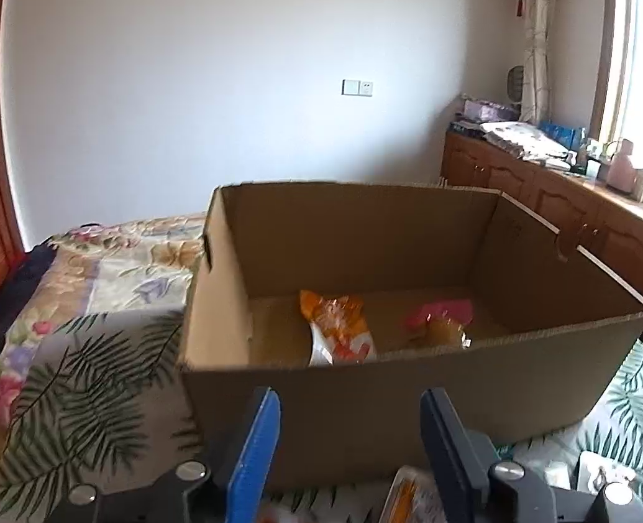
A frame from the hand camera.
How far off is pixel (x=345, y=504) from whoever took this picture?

20.3 cm

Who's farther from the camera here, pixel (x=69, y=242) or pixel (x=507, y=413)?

pixel (x=69, y=242)

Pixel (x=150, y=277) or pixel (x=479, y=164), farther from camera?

pixel (x=479, y=164)

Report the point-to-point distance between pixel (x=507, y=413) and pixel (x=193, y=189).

194.7 cm

